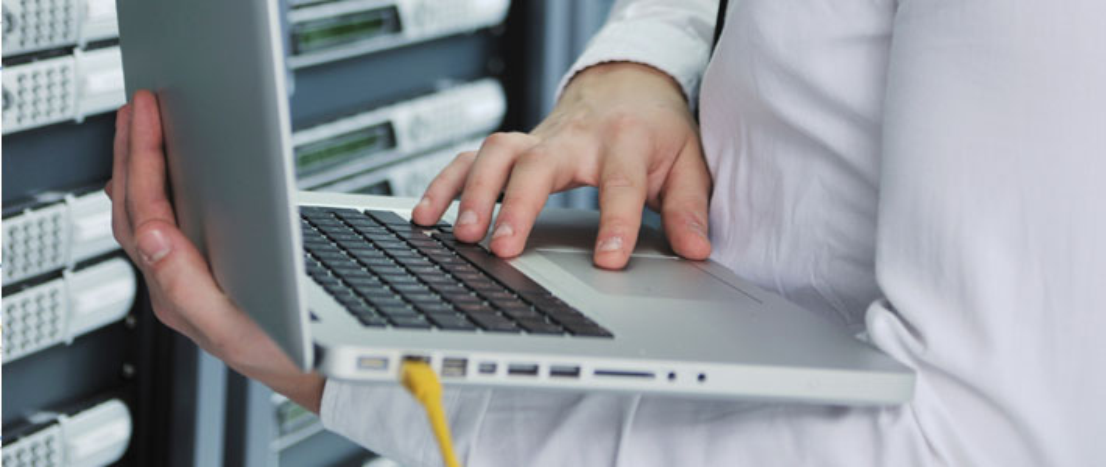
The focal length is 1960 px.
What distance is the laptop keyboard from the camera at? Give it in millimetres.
Measured from the camera, the laptop keyboard is 857 mm away.
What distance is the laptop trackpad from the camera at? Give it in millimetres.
Measured from the camera, the laptop trackpad is 902 mm away.
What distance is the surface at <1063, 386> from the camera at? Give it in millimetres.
Measured from the camera, the surface at <1063, 386> is 754 mm away.
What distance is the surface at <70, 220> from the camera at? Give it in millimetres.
Measured from the camera, the surface at <70, 220> is 1120 mm away.
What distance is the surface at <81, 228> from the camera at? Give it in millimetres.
Measured from the camera, the surface at <81, 228> is 1130 mm away.
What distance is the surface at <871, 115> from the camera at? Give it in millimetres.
Measured from the camera, the surface at <871, 115> is 823 mm away.
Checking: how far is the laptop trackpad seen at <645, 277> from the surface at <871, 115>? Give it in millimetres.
The surface at <871, 115> lies at a distance from the laptop trackpad seen at <645, 277> of about 139 mm.
